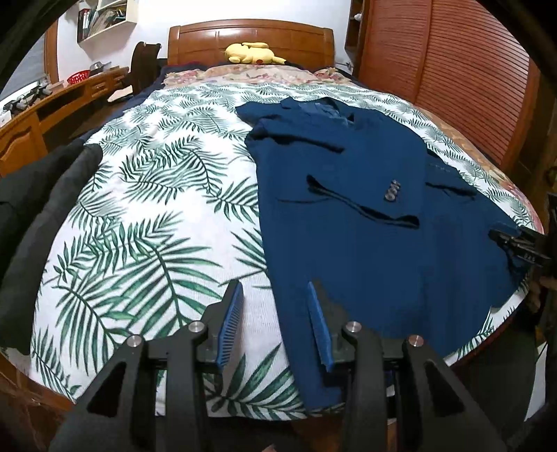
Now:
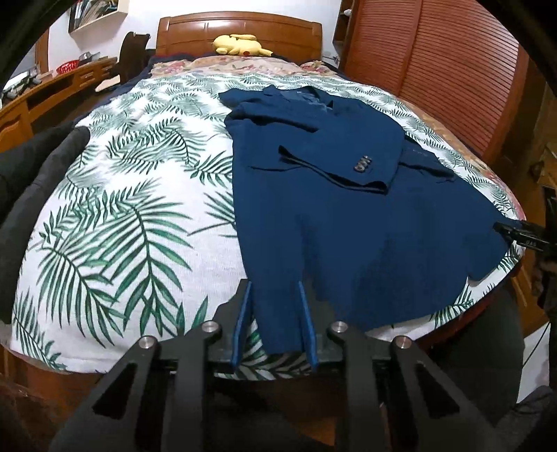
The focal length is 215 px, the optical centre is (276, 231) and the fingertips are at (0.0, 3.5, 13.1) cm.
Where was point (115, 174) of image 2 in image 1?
[131, 201]
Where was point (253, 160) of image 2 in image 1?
[280, 190]
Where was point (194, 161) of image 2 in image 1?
[216, 188]
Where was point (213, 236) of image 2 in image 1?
[247, 287]
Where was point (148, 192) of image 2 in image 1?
[170, 230]
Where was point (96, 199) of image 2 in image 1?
[113, 233]
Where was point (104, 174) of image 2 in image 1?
[120, 201]
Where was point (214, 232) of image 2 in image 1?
[247, 283]
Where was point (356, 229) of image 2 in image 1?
[392, 274]
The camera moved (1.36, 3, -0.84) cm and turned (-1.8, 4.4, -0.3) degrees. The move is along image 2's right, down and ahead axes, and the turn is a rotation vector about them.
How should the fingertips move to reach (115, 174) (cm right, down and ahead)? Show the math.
Same point in image 1: (131, 201)
Lens distortion: too large to triangulate
Estimated depth ≈ 21.2 cm
Right of the camera ≈ -21.0 cm
Down from the camera ≈ -7.4 cm
From the fingertips = (right, down, depth) - fingertips = (-21.0, -7.4, 21.2) - (0.0, 3.5, 13.1) = (-21.0, -10.9, 8.1) cm
Between the fingers? no
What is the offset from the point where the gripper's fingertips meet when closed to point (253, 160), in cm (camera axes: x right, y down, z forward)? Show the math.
Same point in image 1: (280, 190)
Lens distortion: too large to triangulate
Estimated depth ≈ 23.1 cm
Right of the camera ≈ -2.6 cm
Down from the camera ≈ -8.0 cm
From the fingertips = (right, down, depth) - fingertips = (-2.6, -8.0, 23.1) - (0.0, 3.5, 13.1) = (-2.6, -11.5, 10.0) cm
Between the fingers? no
